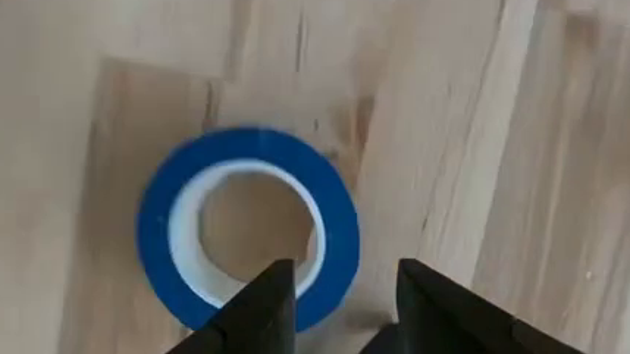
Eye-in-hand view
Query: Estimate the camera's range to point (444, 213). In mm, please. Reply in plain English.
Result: The camera's distance to point (444, 213) comes out to 155 mm.
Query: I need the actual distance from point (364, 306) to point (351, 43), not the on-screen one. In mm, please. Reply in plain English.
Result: Measured point to point, point (364, 306) and point (351, 43) are 85 mm apart.
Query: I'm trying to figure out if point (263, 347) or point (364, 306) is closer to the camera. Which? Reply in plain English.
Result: The nearer to the camera, of point (263, 347) and point (364, 306), is point (263, 347).
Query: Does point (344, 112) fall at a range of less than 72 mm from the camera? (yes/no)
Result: no
